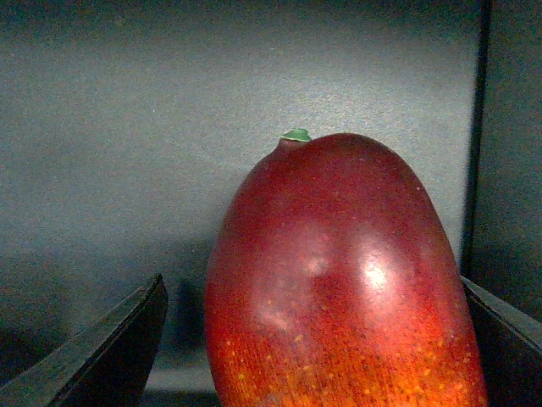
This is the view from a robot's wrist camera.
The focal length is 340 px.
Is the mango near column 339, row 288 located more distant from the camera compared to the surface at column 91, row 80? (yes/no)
No
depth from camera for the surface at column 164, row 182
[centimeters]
11.6 cm
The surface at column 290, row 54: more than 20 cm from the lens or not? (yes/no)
No
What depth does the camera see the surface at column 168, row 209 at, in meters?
0.116 m
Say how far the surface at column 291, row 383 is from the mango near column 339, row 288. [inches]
0.8 in
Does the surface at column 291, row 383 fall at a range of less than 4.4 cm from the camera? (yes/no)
No
